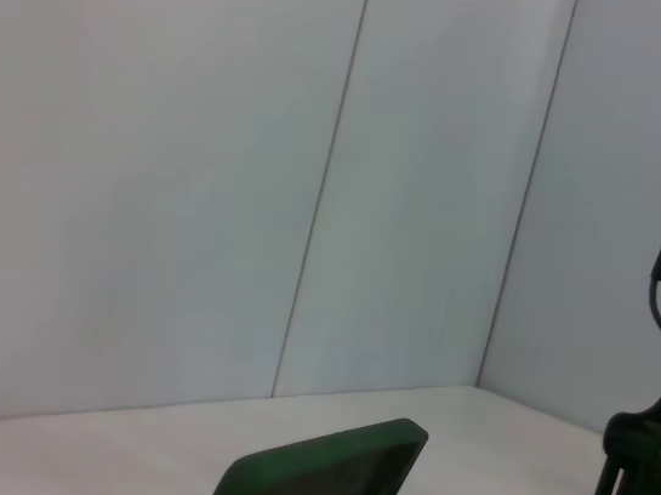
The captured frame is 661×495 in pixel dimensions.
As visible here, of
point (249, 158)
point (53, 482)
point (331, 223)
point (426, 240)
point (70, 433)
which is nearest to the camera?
point (53, 482)

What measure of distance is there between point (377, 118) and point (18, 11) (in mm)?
332

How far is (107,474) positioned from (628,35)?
2.456 ft

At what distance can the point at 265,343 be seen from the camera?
633 mm

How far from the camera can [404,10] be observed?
2.167 ft

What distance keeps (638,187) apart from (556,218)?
98mm

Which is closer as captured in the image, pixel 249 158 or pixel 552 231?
pixel 249 158

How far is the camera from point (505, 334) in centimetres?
92.2

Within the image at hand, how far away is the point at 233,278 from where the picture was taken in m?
0.586

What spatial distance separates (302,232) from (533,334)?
1.308ft

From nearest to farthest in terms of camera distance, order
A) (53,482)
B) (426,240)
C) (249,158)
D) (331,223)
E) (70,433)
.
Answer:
1. (53,482)
2. (70,433)
3. (249,158)
4. (331,223)
5. (426,240)

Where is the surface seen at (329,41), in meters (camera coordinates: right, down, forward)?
(-0.001, -0.166, 0.600)

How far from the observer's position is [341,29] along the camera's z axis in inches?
23.87

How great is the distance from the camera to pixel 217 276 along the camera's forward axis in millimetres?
573

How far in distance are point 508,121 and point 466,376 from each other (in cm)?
31.2

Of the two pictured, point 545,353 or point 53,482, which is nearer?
point 53,482

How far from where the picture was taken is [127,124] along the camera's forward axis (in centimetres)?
48.3

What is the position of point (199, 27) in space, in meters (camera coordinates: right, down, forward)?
(-0.089, -0.150, 0.505)

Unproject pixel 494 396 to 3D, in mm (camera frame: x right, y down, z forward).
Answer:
(199, 181, 903)

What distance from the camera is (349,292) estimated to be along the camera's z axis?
0.703 meters

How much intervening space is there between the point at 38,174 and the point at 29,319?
0.305 feet

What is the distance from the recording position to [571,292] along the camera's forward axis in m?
0.880

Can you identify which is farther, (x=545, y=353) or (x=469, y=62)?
(x=545, y=353)
